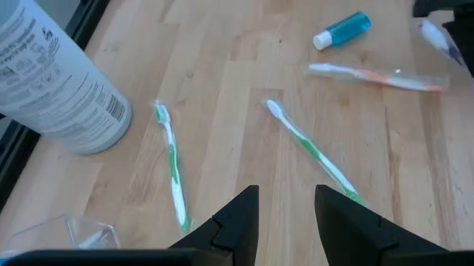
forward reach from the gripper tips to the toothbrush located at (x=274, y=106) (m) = 0.257
